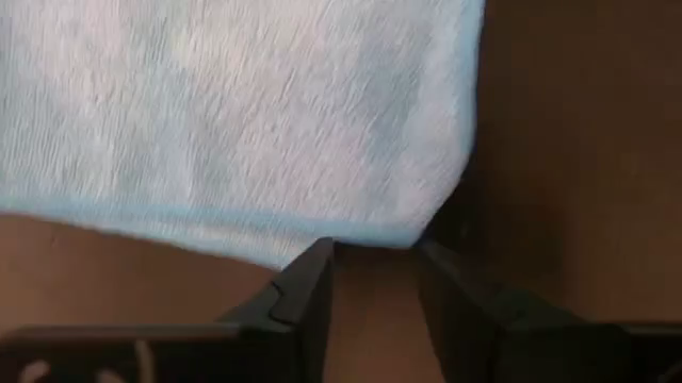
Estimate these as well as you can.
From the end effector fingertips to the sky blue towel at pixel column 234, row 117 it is 76 millimeters.
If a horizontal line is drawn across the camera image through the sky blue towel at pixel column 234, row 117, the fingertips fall below it.
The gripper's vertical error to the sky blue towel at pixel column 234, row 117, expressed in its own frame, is 38 millimeters up.
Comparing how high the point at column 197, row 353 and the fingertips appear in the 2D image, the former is lower.
